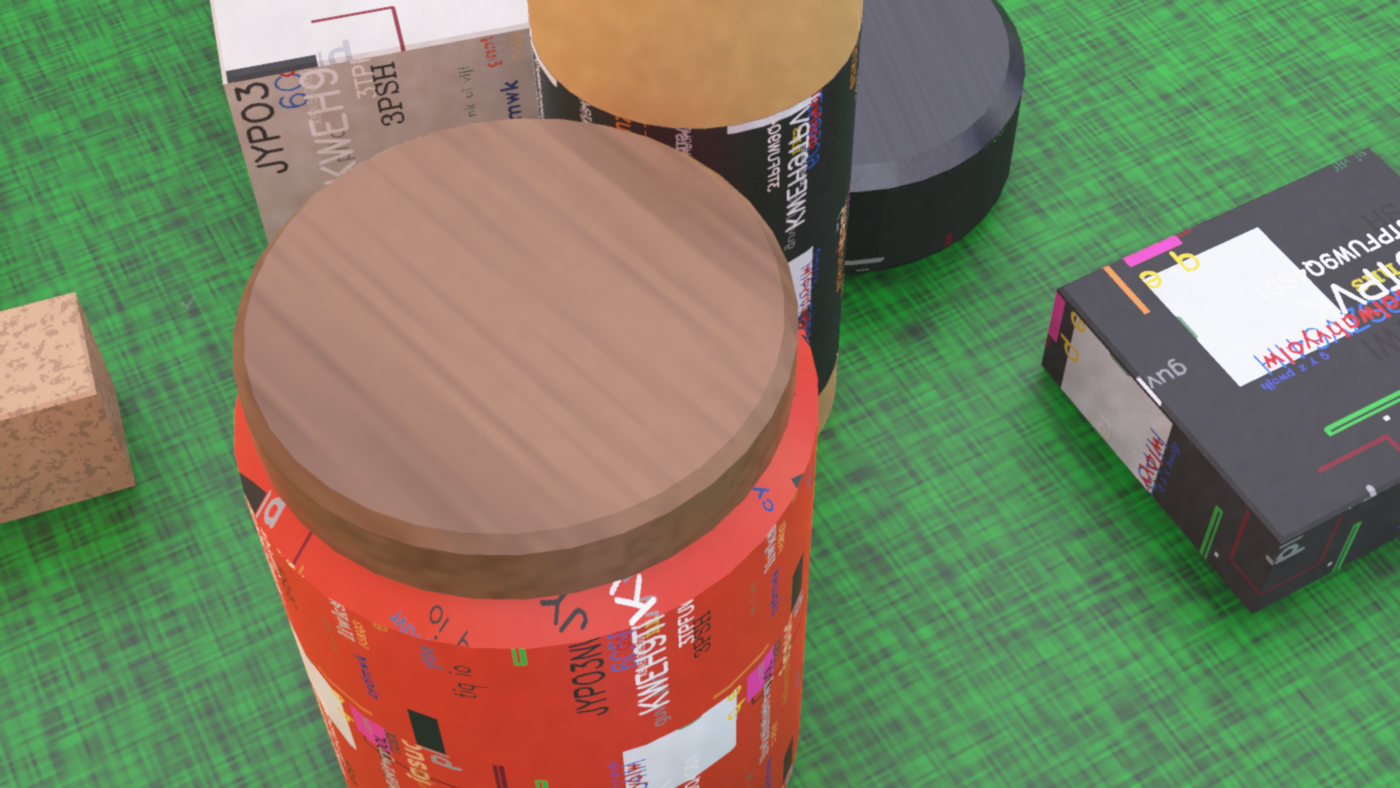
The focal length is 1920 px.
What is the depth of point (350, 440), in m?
0.26
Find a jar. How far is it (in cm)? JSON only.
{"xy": [535, 463], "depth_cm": 25.5}
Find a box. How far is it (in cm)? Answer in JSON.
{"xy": [1255, 375], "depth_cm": 38.8}
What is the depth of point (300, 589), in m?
0.27
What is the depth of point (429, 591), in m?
0.26
